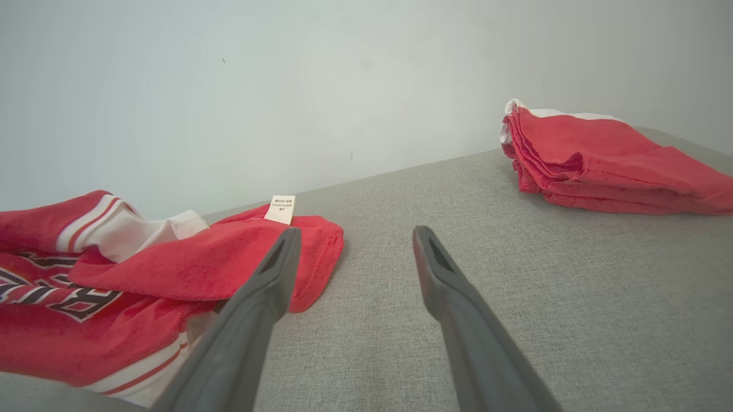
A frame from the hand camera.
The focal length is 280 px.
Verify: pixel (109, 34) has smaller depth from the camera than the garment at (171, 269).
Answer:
no
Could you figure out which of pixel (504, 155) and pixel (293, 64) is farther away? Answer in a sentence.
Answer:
Pixel (293, 64) lies farther out.
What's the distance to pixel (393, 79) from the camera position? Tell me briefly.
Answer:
Estimated at 52.8 centimetres.
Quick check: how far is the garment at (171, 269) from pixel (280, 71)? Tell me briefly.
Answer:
Close to 46.8 centimetres.
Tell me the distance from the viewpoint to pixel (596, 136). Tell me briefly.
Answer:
Approximately 29.2 centimetres.
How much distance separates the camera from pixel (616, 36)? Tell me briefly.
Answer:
About 46.0 centimetres from the camera.
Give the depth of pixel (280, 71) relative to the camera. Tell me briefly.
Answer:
53.5 centimetres or so.
